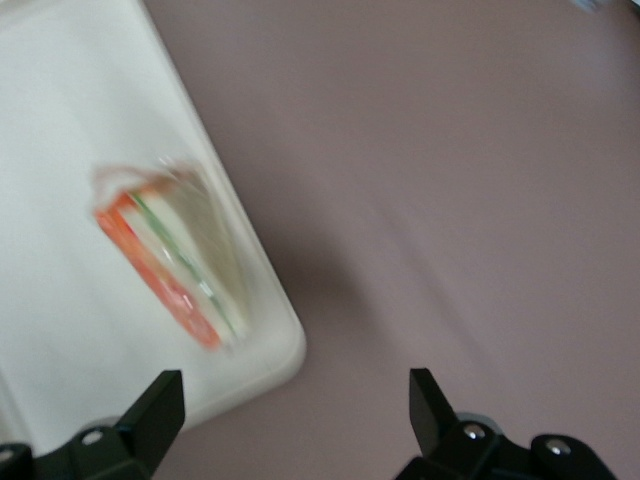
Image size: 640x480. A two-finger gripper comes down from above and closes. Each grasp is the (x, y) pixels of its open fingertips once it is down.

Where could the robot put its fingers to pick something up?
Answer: [[106, 258], [204, 169]]

